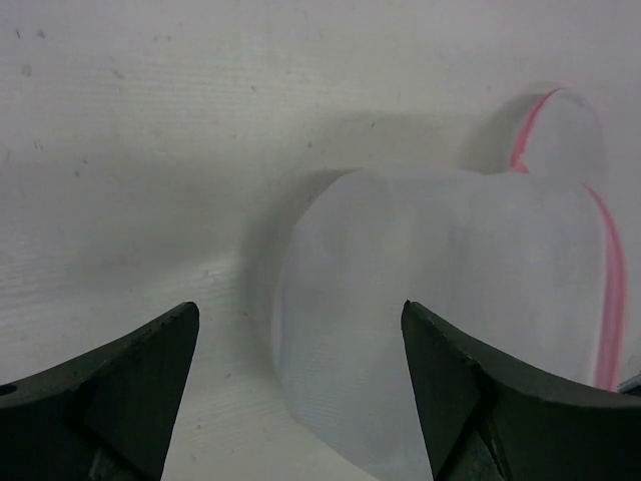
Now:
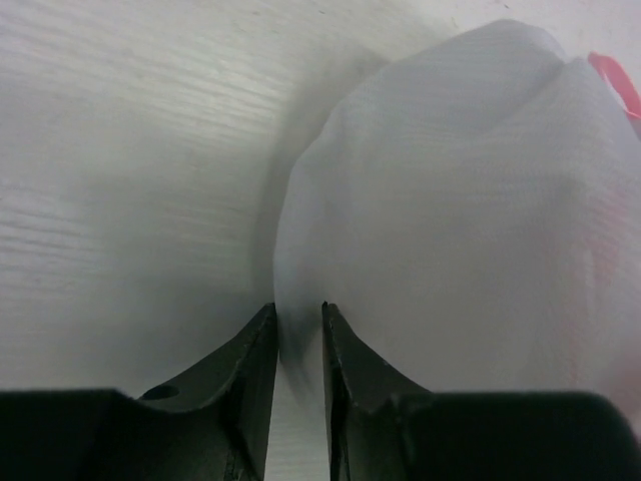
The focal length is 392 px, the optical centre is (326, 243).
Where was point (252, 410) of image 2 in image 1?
on the gripper
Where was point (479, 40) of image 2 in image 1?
[148, 81]
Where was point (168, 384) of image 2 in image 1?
on the gripper
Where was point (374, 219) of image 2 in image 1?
[114, 254]
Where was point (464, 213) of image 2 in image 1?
[208, 219]
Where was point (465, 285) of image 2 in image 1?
[239, 272]
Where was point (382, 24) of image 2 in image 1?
[40, 107]
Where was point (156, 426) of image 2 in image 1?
on the gripper
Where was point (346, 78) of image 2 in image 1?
[29, 161]
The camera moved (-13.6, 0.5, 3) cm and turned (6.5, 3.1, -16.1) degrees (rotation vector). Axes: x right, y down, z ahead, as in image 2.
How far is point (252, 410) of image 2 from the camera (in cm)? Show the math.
Match in image 1: it moves with the camera, so can't triangulate
Estimated depth ~ 7.2 cm
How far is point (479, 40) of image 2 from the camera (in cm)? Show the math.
Match in image 1: (148, 81)
Lens distortion: small
With the camera's turn undone = (148, 81) rotated by (-6.5, -3.1, 16.1) degrees = (176, 83)
Disparity in x = 176 - 479 = -303 px
Pixels from centre = 176 - 326 = -150 px
Depth = (focal length * move right - pixels from centre * move ahead) / disparity = (392 * (-13.6) - (-150) * 3) / (-303) = (-5331.2 - (-450)) / (-303) = -4881.2 / (-303) = 16.1 cm
